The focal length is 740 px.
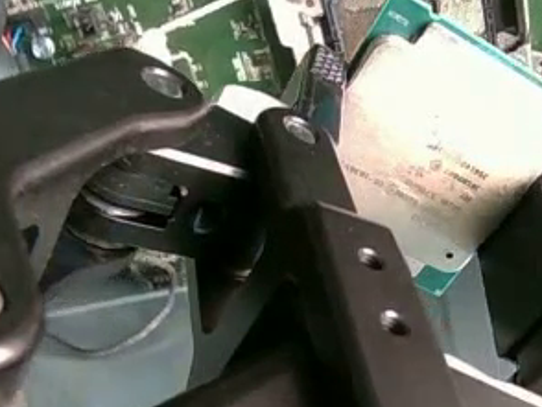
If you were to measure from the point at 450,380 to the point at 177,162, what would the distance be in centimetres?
5.1

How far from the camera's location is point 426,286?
164 millimetres

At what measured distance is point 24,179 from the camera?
3.25 inches

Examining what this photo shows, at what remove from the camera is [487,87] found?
13.8 cm

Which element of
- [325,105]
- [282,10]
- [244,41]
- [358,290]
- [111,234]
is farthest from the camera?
[244,41]

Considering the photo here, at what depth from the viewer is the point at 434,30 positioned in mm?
134

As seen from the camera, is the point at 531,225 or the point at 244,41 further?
the point at 244,41

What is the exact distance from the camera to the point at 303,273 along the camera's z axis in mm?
89

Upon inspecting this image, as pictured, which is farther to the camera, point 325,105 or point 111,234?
point 325,105

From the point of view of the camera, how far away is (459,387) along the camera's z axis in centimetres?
8.6

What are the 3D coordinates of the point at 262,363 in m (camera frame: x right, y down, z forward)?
(-0.001, 0.017, 0.079)

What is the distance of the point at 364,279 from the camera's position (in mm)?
85

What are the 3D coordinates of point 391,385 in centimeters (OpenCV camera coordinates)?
(1.2, 1.8, 7.2)

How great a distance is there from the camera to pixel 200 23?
0.279m

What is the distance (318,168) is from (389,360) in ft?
0.132

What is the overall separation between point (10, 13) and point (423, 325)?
0.797ft

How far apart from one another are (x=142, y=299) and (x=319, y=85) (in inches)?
8.61

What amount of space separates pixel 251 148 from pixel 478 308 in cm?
17.7

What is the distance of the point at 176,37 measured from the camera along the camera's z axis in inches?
11.17

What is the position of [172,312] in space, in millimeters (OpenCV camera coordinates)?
(-42, 47, 322)

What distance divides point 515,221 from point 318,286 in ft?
0.259

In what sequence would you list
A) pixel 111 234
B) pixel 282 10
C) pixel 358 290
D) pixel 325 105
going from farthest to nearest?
1. pixel 282 10
2. pixel 325 105
3. pixel 111 234
4. pixel 358 290

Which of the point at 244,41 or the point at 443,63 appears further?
the point at 244,41
